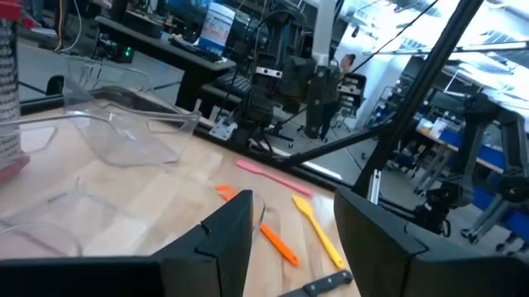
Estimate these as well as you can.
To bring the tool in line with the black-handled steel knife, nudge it right.
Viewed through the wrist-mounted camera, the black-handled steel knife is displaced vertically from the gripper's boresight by 25 cm down.
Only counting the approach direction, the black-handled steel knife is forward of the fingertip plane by 19 cm.
